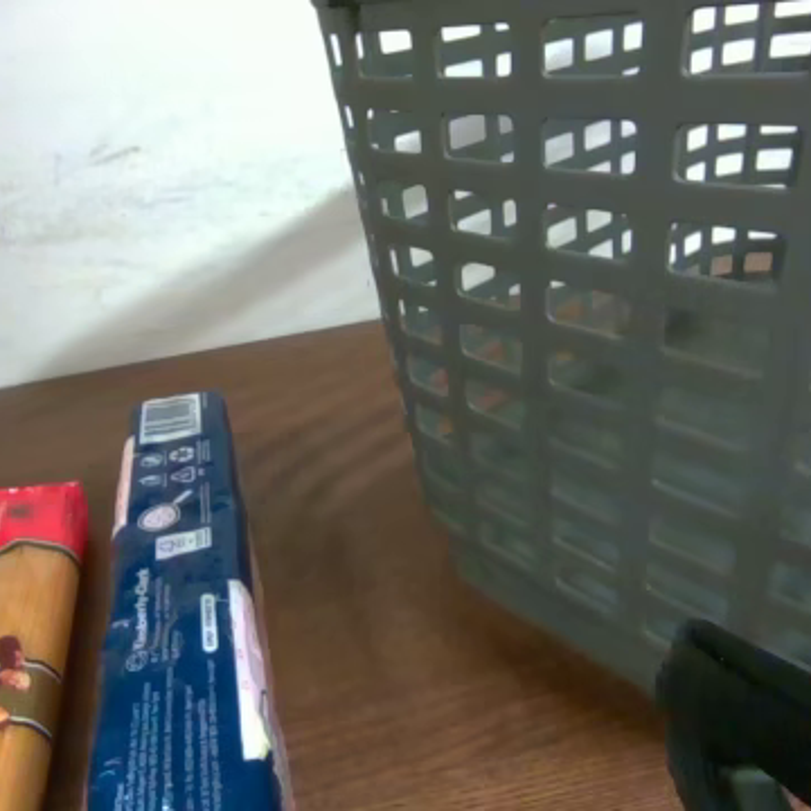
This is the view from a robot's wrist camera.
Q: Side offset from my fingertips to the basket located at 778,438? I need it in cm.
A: right by 11.6 centimeters
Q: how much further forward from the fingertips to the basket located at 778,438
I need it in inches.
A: 3.4 inches
